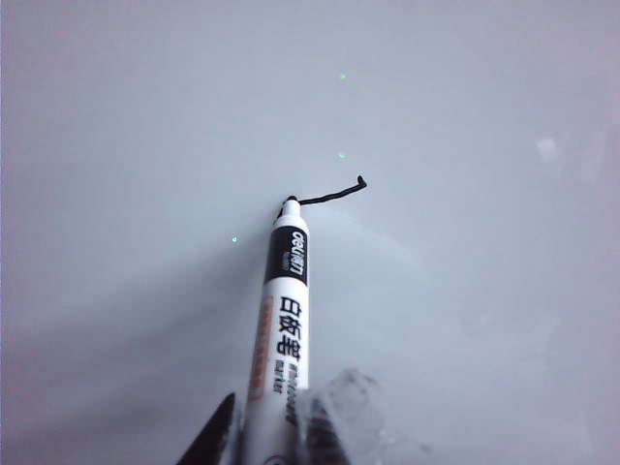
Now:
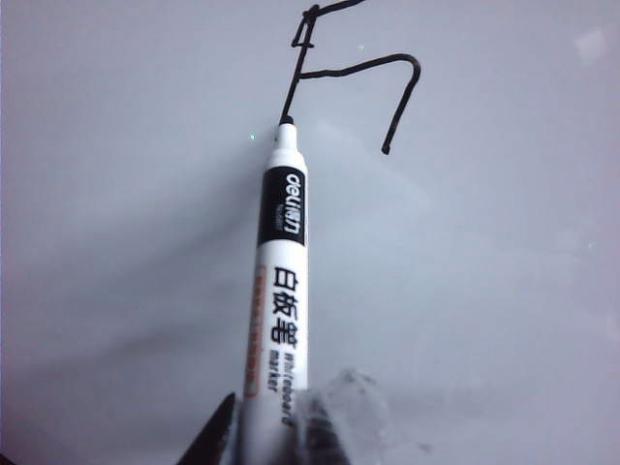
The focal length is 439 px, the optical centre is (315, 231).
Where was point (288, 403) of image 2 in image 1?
on the gripper
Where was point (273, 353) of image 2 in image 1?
moved
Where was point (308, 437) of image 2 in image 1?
on the gripper
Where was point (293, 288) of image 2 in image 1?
moved
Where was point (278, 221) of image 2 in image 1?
moved
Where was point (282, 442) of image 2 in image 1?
on the gripper
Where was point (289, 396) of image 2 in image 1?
on the gripper
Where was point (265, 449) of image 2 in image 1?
on the gripper
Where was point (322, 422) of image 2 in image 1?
on the gripper
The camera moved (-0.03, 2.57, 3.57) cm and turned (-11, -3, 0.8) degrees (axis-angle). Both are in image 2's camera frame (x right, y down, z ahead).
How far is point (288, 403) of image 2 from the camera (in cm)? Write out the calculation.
Same point in image 1: it moves with the camera, so can't triangulate
Depth by eye ≈ 9.1 cm
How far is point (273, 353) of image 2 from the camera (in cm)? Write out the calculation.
Same point in image 1: it moved, so can't triangulate
Depth by eye ≈ 9.9 cm
